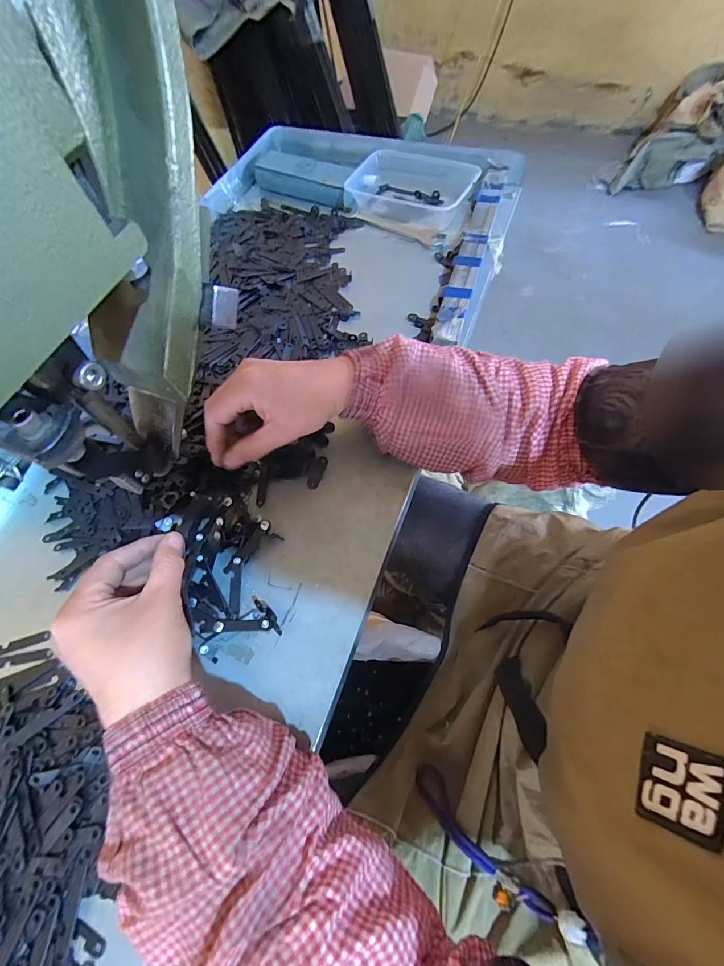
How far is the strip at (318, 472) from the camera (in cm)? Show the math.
Endpoints: (322, 456), (309, 489)
Physical span ~ 3.4 cm
Span in the image = sqrt((322 - 309)**2 + (489 - 456)**2) = 35 px
Focal length ~ 390 px
Distance = focal length * physical span / span in the image = 390 * 3.4 / 35 = 37.9 cm
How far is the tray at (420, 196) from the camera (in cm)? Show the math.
Endpoints: (355, 169), (458, 213)
Physical span ~ 15.5 cm
Span in the image = sqrt((458 - 355)**2 + (213 - 169)**2) = 112 px
Distance = focal length * physical span / span in the image = 390 * 15.5 / 112 = 54.0 cm
